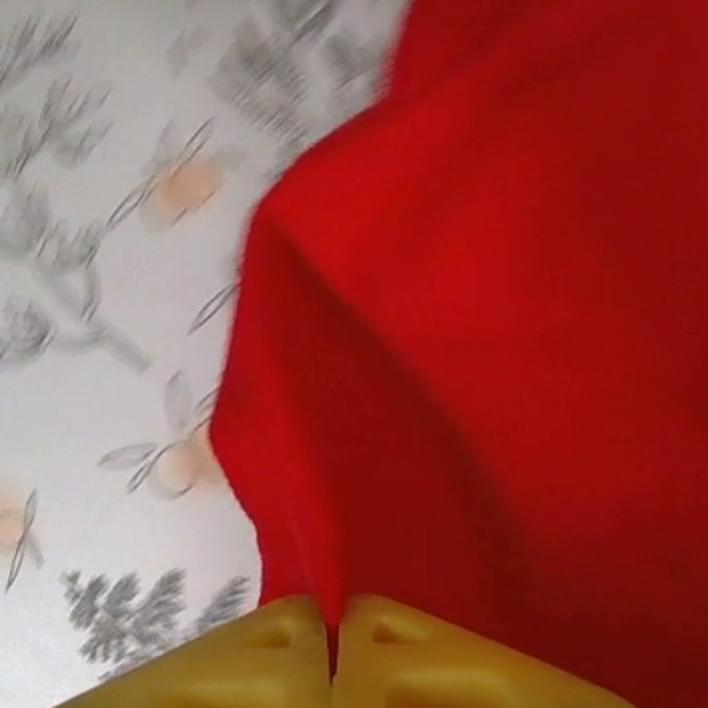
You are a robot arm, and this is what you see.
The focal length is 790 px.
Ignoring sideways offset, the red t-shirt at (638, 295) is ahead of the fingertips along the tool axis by 6.8 cm.
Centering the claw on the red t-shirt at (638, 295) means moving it 6.0 cm right and 1.6 cm up.
